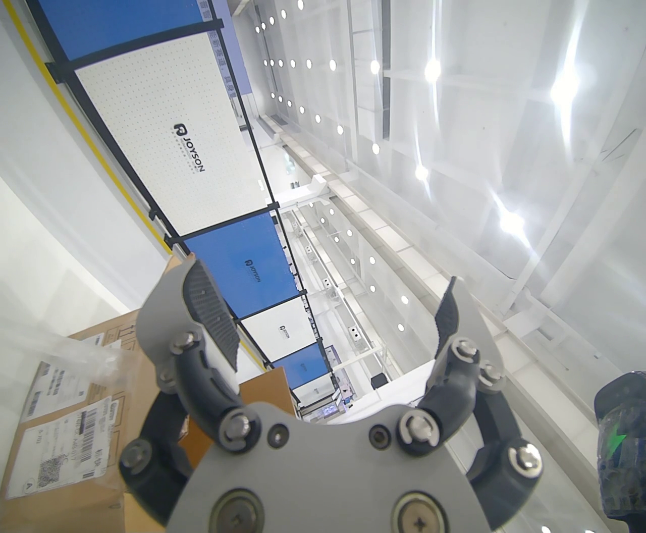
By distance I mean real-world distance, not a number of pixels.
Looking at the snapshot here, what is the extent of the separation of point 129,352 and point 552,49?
198.69 inches

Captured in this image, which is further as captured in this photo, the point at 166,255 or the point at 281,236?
the point at 281,236

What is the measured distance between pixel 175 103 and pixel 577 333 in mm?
6255

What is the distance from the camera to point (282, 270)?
3.272 m

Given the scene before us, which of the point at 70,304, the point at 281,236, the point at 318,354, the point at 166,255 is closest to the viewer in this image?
the point at 70,304

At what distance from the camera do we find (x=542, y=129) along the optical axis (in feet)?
10.971

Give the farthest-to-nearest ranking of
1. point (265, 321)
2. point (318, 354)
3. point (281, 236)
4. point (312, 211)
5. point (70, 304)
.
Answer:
point (312, 211)
point (318, 354)
point (265, 321)
point (281, 236)
point (70, 304)

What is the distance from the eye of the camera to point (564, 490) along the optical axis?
3.649 metres

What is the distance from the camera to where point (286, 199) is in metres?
7.572

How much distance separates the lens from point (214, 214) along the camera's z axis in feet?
8.134

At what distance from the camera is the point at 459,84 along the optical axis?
13.254 feet

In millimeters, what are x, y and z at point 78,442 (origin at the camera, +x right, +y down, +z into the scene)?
(-265, 186, 229)

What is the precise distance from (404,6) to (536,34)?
2.517m

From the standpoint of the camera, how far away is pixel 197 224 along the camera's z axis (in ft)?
8.125

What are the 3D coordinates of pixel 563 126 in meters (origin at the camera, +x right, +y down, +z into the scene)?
(3.302, -1.974, 3.089)

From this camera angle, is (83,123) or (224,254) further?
(224,254)

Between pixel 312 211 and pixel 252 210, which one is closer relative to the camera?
pixel 252 210

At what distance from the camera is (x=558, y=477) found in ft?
12.461

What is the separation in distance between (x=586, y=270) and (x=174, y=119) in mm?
5560

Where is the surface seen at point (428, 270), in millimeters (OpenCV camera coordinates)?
(2508, 87, 6042)

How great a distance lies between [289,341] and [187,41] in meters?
3.964

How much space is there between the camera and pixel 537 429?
4.213 meters

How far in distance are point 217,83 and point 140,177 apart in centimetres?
103.9
